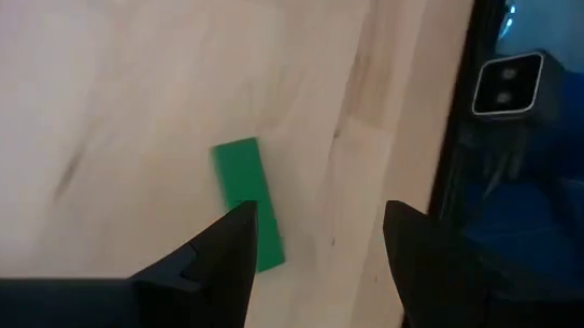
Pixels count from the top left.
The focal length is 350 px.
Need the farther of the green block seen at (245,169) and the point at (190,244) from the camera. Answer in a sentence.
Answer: Ranking the green block seen at (245,169) and the point at (190,244) by depth, the farther comes out as the green block seen at (245,169).
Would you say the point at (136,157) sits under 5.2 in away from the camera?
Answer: No.
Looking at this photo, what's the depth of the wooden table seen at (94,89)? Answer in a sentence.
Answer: The wooden table seen at (94,89) lies at roughly 172 mm from the camera.
